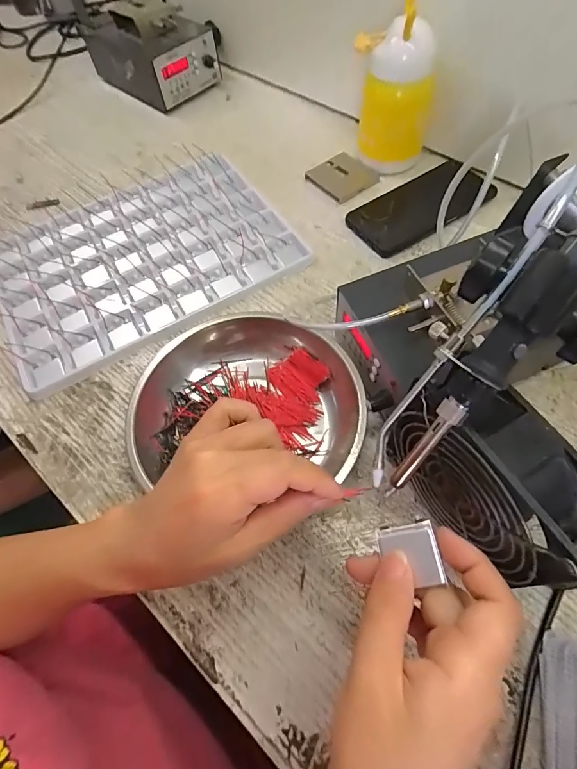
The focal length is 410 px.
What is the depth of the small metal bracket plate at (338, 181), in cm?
50.1
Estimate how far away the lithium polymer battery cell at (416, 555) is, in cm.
20.7
